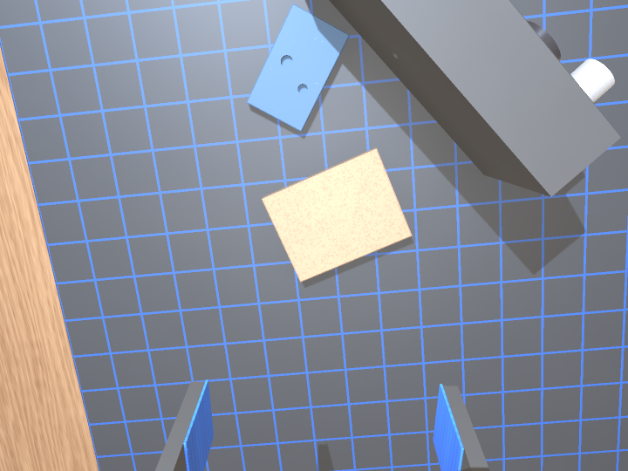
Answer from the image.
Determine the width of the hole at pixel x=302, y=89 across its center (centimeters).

0.6

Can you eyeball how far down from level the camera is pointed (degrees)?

77

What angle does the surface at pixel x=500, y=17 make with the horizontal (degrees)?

0

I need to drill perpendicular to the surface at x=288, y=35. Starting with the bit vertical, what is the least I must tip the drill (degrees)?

0

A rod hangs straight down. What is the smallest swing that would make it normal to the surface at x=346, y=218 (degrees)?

0

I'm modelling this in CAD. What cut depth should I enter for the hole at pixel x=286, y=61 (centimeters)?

0.3

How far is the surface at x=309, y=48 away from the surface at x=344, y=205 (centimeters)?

9.6

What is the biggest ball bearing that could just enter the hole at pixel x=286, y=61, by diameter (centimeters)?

0.7

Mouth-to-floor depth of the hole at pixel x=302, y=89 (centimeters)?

0.4

